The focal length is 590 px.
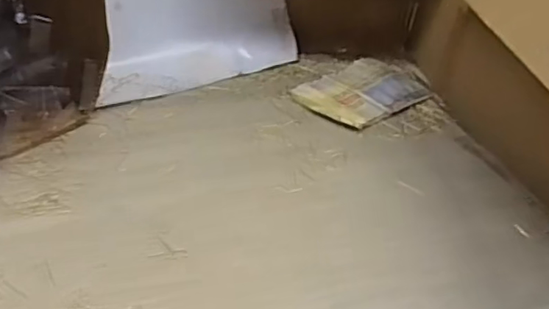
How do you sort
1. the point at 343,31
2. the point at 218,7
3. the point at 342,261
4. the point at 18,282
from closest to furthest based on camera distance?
the point at 18,282 < the point at 342,261 < the point at 218,7 < the point at 343,31

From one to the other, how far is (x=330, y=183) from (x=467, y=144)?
222mm

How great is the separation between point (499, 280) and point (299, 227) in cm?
22.2

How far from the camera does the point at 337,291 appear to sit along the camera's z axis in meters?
0.598

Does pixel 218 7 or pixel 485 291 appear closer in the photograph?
pixel 485 291

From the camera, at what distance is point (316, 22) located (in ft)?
3.380

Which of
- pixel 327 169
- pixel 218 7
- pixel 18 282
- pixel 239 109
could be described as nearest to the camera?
pixel 18 282

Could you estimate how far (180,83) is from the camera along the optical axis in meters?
0.929

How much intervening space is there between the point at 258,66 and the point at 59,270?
50.0cm

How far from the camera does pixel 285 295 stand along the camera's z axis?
0.583 metres

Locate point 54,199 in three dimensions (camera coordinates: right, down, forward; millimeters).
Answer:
(-250, 51, 664)

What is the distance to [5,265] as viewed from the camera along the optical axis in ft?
1.911

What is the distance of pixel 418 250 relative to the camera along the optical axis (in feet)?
2.154

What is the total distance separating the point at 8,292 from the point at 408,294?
396 millimetres

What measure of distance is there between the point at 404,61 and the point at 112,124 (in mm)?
523

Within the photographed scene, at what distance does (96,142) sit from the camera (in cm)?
76.5

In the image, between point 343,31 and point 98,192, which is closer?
point 98,192

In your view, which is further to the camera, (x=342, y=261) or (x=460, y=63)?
(x=460, y=63)

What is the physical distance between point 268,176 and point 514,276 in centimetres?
30.4

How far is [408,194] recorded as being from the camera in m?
0.725

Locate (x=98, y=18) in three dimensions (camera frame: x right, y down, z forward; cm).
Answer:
(-22.4, -17.4, 74.7)

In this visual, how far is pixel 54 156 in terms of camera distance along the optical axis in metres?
0.735

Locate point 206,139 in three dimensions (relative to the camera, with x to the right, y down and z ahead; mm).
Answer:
(-91, -20, 784)
